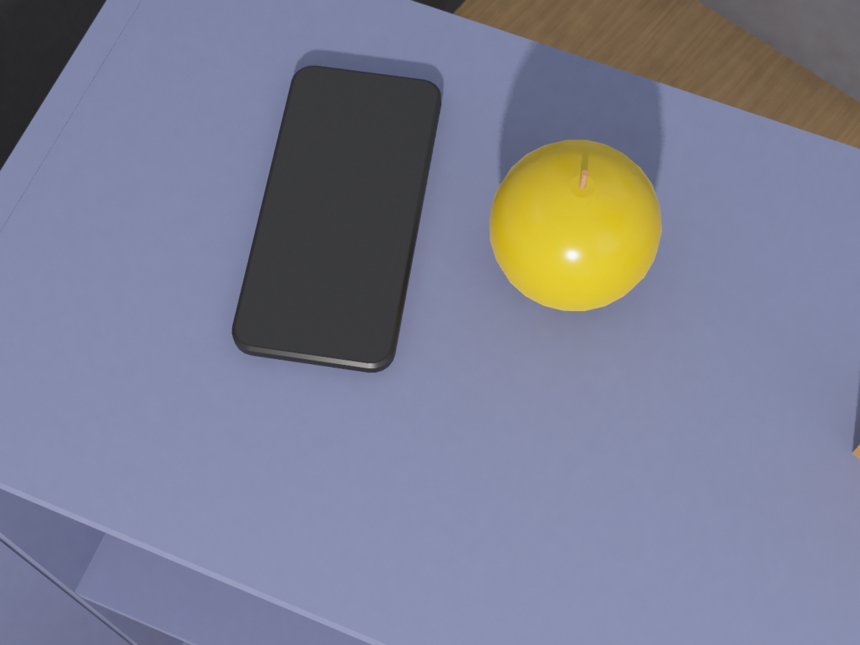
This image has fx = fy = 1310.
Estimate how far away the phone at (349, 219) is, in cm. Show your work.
Actual span ≈ 6.8 cm
Endpoints: (262, 203), (417, 232)
Span in the image = √((417 - 262)² + (232 - 203)²) = 158 px
Distance = focal length · actual span / span in the image = 1310 · 6.8 / 158 = 56.4 cm
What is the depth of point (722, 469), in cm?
52.1
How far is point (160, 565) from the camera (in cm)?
81.9
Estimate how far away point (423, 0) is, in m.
1.72
